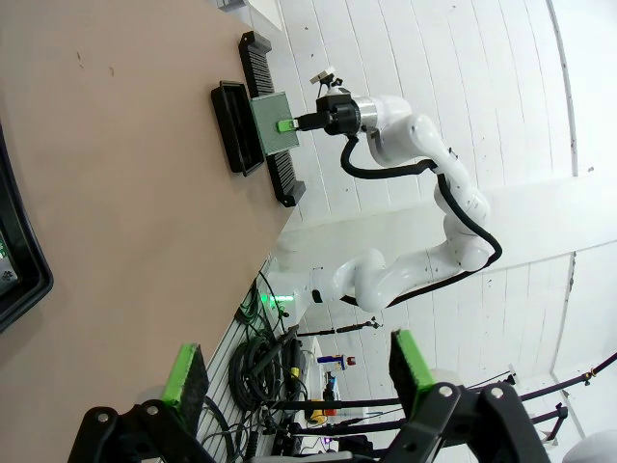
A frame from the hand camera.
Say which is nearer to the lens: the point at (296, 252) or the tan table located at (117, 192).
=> the tan table located at (117, 192)
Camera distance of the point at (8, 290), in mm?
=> 183 mm
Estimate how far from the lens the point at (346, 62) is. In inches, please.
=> 74.4 in
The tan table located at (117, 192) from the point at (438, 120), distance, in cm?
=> 199.3 cm
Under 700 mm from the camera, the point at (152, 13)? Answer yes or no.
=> yes
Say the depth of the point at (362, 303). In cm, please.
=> 103.2 cm
